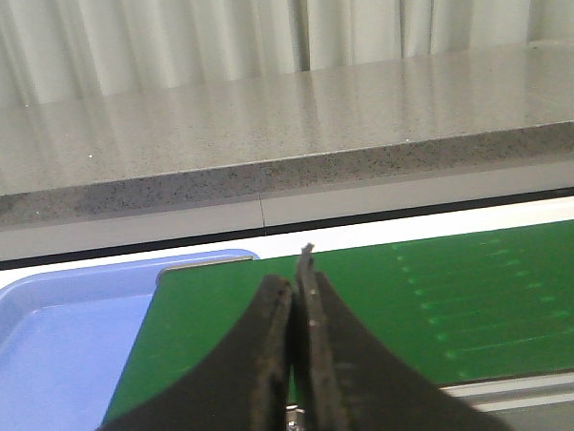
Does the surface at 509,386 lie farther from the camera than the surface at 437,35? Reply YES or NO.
NO.
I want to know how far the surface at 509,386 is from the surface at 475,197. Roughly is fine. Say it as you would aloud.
Thirty-six centimetres.
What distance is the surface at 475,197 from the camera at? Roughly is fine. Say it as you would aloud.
Fifty-seven centimetres.
